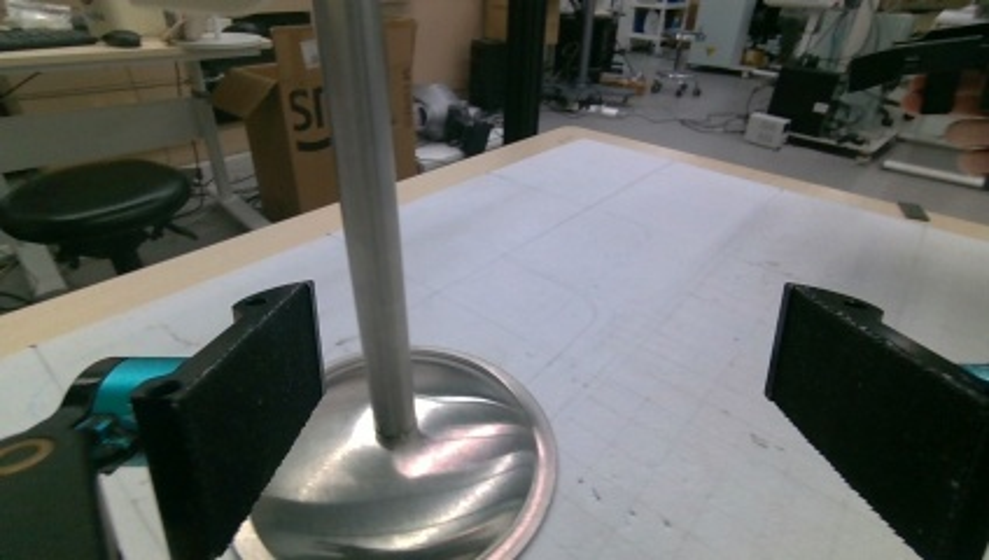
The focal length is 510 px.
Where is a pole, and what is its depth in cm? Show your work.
Location: (367, 234)
Opposite edges: (343, 225), (398, 217)
Size in pixels = √((398 − 343)² + (225 − 217)²) = 56 px
True size ≈ 1.9 cm
Depth = focal length × true size ÷ size in pixels = 510 × 1.9 ÷ 56 = 17.3 cm
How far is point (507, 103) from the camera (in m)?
1.512
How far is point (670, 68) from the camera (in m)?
4.130
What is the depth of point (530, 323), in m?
0.328
